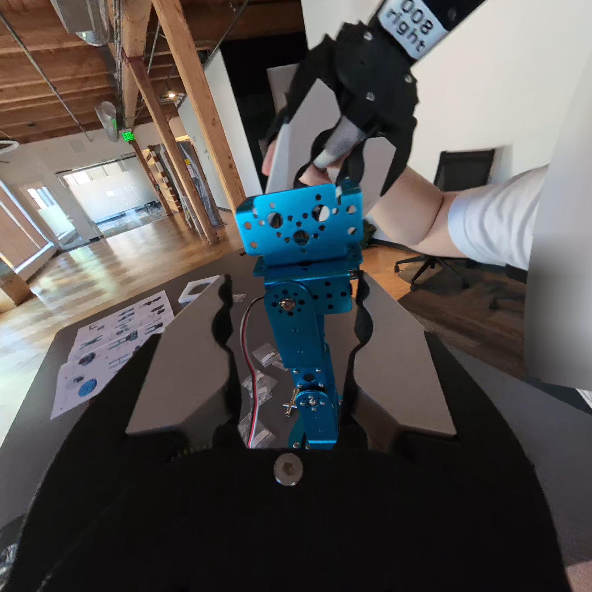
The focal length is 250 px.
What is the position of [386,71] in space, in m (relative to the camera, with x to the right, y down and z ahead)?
(0.063, -0.157, 0.173)

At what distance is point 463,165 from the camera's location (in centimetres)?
200.7

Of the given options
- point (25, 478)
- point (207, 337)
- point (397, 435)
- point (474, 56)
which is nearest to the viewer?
point (397, 435)

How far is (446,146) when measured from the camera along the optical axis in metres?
2.112

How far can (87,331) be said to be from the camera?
2.622 feet

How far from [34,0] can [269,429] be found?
543.8 centimetres

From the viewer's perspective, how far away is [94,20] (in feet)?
7.660

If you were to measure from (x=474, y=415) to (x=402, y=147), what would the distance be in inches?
7.31

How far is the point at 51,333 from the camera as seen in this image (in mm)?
3427

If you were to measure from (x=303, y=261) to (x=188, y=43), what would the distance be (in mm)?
3116

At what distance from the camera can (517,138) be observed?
171.8cm

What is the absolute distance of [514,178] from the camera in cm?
30.3

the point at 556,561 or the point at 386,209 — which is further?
the point at 386,209

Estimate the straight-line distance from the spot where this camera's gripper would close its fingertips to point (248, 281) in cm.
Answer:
67.8

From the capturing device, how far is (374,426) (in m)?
0.067

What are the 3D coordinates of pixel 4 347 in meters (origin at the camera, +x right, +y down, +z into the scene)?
(-4.022, 0.708, 3.426)

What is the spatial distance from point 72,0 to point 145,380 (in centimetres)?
357.7

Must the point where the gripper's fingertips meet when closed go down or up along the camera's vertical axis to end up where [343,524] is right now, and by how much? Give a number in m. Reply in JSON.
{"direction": "down", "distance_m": 0.054}

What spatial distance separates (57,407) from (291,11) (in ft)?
20.656

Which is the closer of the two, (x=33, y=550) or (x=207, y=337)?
(x=33, y=550)

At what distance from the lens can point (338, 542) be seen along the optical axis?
0.135ft

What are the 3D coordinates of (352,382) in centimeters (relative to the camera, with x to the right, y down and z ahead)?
(1.7, 2.5, 7.2)

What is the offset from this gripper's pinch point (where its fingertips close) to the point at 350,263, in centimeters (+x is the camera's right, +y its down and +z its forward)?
(2.7, -0.1, -3.3)

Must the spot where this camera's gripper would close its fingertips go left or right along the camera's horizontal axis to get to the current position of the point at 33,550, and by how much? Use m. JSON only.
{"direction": "left", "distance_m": 0.045}

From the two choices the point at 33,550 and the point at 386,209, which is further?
the point at 386,209

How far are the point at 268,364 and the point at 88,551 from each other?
17.94 inches

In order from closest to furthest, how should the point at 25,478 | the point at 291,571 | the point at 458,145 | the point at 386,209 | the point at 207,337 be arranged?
the point at 291,571, the point at 207,337, the point at 386,209, the point at 25,478, the point at 458,145
